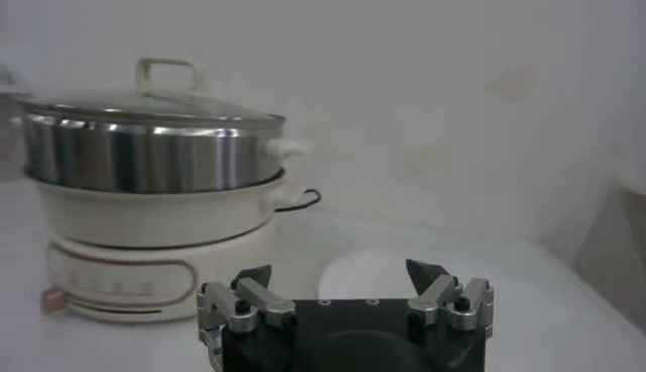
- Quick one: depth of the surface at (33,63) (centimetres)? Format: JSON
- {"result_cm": 82.7}
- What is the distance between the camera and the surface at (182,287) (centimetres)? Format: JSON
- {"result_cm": 34.6}
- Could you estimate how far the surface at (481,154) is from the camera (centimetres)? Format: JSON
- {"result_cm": 70.5}
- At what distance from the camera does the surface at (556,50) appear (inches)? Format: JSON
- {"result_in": 25.1}
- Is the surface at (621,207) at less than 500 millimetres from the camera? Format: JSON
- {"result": false}
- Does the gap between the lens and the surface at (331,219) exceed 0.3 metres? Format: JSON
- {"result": true}
